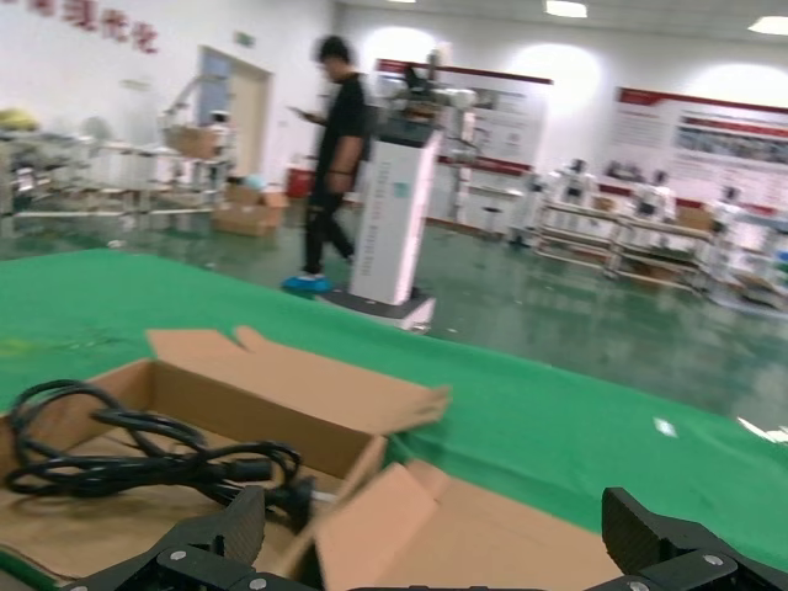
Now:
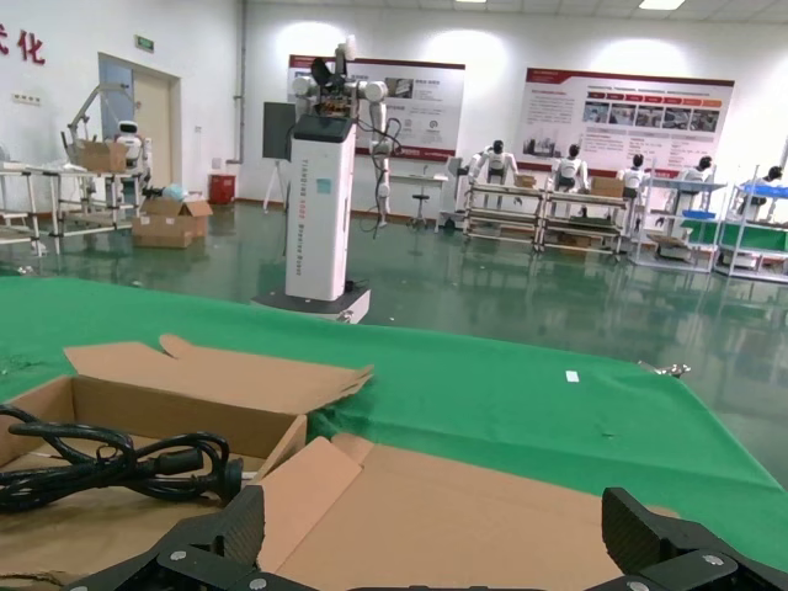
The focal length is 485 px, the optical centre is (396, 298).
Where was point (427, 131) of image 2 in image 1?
[507, 144]
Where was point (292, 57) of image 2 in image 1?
[380, 61]
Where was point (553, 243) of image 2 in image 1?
[627, 271]
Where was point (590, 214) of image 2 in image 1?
[670, 246]
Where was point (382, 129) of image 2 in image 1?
[465, 138]
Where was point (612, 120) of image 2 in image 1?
[706, 148]
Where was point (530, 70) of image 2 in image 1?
[621, 90]
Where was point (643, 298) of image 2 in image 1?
[721, 341]
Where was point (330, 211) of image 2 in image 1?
[404, 215]
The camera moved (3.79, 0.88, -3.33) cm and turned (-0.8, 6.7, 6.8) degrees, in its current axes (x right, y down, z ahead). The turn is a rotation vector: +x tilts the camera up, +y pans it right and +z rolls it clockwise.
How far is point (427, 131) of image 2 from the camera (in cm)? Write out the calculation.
In image 1: (507, 144)
Lens distortion: small
Without the rotation = (507, 144) rotated by (0.8, -6.7, -6.8) degrees = (430, 131)
Shift in x = 430 - 427 = 3 px, too small to triangulate
Estimated depth ≈ 653.7 cm
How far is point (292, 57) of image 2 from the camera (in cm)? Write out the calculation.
In image 1: (380, 61)
Lens distortion: small
Without the rotation = (380, 61) rotated by (0.8, -6.7, -6.8) degrees = (293, 56)
Shift in x = 293 - 292 = 1 px, too small to triangulate
Estimated depth ≈ 664.6 cm
